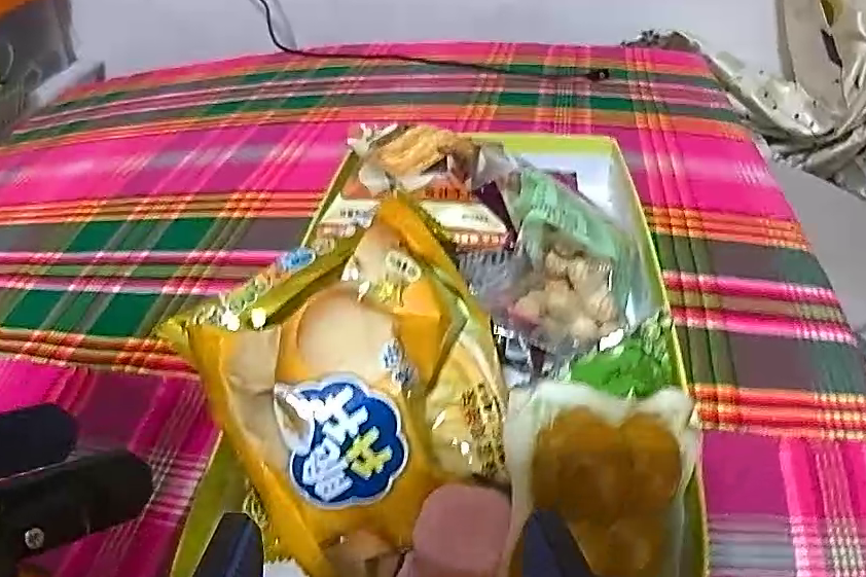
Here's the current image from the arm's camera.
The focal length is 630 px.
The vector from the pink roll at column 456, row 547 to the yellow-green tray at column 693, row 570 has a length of 0.07 meters.
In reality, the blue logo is 0.03 meters wide.
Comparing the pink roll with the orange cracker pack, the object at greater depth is the orange cracker pack.
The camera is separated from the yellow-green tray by 0.15 meters.
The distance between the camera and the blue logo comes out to 0.17 meters.
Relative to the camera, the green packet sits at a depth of 0.19 meters.
